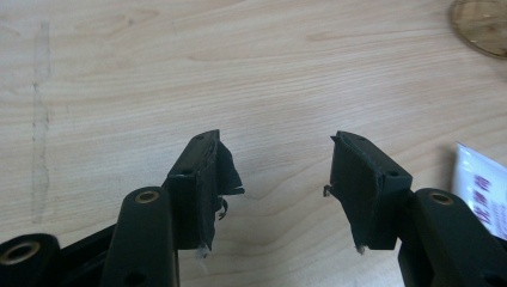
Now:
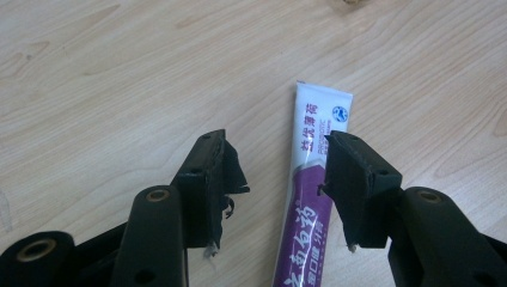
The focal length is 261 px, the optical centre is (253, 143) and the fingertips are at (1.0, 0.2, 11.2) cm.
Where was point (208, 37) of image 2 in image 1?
[343, 60]
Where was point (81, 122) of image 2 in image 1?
[171, 110]
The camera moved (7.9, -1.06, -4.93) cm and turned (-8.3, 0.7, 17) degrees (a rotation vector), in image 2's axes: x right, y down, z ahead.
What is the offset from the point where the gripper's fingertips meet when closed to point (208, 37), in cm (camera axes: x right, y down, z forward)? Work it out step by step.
Match in image 1: (343, 60)
Lens distortion: small
Without the rotation = (343, 60) rotated by (8.3, -0.7, -17) degrees = (310, -7)
Disparity in x = 310 - 208 = 102 px
Pixels from centre = 310 - 253 = 57 px
Depth = (focal length * move right - pixels from centre * move ahead) / disparity = (261 * 7.9 - 57 * (-4.93)) / 102 = (2061.9 - (-281.01)) / 102 = 2342.91 / 102 = 23.0 cm
Right of the camera = (x - centre x) * depth / focal length = (208 - 253) * 23.0 / 261 = -4.0 cm
Down from the camera = (y - centre y) * depth / focal length = (37 - 143) * 23.0 / 261 = -9.3 cm
Offset = (right, down, depth) - fingertips = (-4.0, -9.3, 23.0) - (1.0, 0.2, 11.2) = (-5.0, -9.5, 11.8) cm
Between the fingers? no
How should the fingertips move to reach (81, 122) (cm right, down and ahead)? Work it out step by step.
Match in image 1: (171, 110)
Lens distortion: small
Without the rotation = (171, 110) rotated by (8.3, -0.7, -17) degrees = (154, 98)
Disparity in x = 154 - 81 = 73 px
Pixels from centre = 154 - 253 = -99 px
Depth = (focal length * move right - pixels from centre * move ahead) / disparity = (261 * 7.9 - (-99) * (-4.93)) / 73 = (2061.9 - 488.07) / 73 = 1573.83 / 73 = 21.6 cm
Right of the camera = (x - centre x) * depth / focal length = (81 - 253) * 21.6 / 261 = -14.2 cm
Down from the camera = (y - centre y) * depth / focal length = (122 - 143) * 21.6 / 261 = -1.7 cm
Offset = (right, down, depth) - fingertips = (-14.2, -1.7, 21.6) - (1.0, 0.2, 11.2) = (-15.2, -1.9, 10.4) cm
Between the fingers? no
